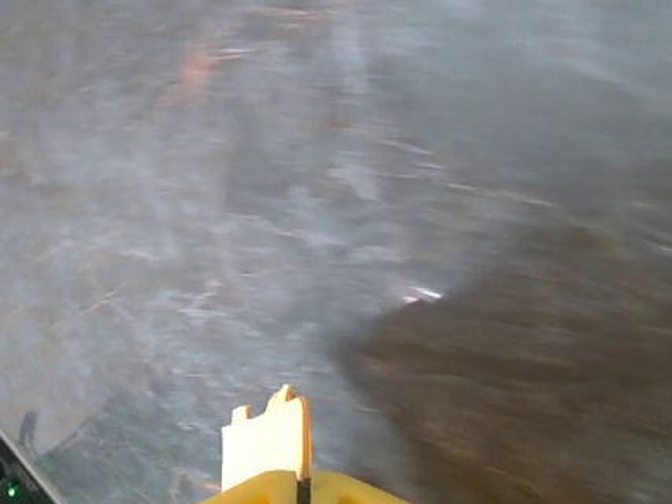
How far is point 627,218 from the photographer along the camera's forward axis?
0.112 metres

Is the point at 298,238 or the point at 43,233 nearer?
the point at 298,238

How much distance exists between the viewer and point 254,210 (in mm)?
186

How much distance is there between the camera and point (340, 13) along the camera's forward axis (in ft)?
0.461

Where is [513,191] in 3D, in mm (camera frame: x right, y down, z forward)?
(36, -12, 125)

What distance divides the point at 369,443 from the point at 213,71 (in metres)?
0.119

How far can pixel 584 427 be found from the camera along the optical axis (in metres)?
0.131

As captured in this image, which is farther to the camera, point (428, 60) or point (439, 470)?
point (439, 470)

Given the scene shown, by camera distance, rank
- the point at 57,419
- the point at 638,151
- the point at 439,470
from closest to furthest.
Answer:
the point at 638,151 → the point at 439,470 → the point at 57,419

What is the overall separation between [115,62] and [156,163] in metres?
0.038

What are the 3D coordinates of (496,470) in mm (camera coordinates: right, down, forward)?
(40, 54, 152)

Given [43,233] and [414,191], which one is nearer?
[414,191]

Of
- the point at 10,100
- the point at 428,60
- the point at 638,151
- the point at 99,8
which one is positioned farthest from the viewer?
the point at 10,100

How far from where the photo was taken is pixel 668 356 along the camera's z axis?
114mm

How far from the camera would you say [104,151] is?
24.0cm

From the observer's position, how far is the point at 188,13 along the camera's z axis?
0.177 metres

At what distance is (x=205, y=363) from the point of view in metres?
0.239

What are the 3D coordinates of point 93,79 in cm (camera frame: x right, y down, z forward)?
(-9.1, -6.4, 22.7)

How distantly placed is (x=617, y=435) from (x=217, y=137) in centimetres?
13.2

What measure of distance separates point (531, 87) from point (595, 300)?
0.042 metres

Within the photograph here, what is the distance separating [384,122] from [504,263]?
1.64 inches

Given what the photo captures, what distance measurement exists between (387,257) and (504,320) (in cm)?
3.3

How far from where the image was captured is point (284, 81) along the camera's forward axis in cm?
15.9
